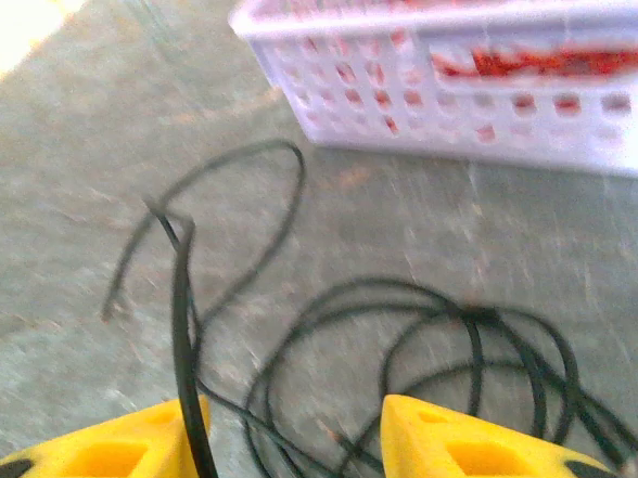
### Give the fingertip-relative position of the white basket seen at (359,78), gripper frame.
Right 2.8 cm; up 6.2 cm; forward 13.5 cm

